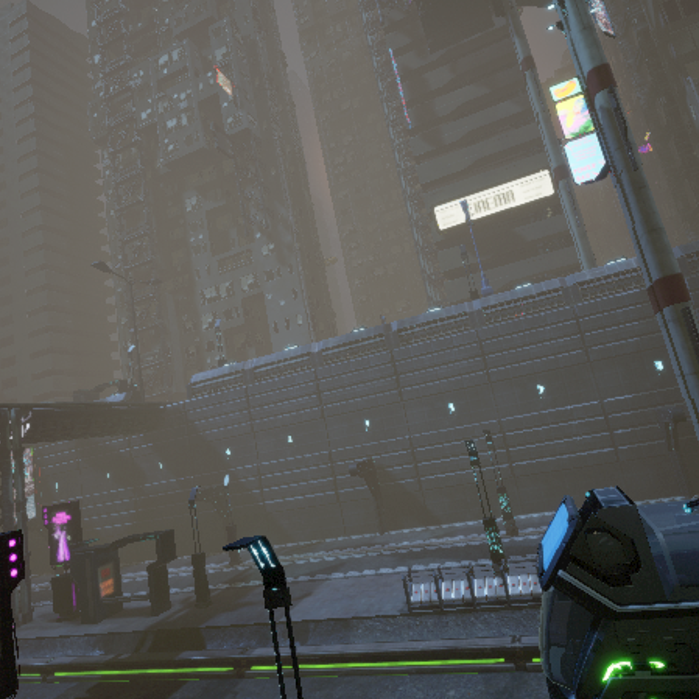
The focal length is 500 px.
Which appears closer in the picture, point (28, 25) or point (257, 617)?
point (257, 617)

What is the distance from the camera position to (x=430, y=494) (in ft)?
110

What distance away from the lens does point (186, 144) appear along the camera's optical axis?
57.8 metres

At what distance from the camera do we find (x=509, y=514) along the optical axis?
27097 millimetres

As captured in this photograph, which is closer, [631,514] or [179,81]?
[631,514]

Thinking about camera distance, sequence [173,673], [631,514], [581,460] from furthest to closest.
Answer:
[581,460] → [173,673] → [631,514]

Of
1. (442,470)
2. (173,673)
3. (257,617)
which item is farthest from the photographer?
(442,470)

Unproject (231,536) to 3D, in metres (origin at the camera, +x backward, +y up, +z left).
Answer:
(-32.72, -12.10, 7.74)

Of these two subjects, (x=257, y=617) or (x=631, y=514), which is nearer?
(x=631, y=514)

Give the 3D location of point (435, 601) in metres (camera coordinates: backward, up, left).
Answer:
(-18.85, -9.29, -3.14)

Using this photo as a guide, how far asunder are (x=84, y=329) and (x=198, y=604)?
198ft

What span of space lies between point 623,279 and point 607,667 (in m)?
27.8

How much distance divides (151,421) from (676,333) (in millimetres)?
35513

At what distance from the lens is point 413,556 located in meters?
26.6

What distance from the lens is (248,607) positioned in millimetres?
23205

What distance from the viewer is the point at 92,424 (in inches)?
1346

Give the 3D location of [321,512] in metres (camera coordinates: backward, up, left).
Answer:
(-36.02, -11.62, 2.05)

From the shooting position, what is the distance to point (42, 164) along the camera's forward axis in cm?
7139

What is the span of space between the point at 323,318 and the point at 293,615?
4113cm

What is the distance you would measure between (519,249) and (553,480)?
73.2 ft

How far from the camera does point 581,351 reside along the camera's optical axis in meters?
31.0

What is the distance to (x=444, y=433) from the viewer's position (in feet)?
109
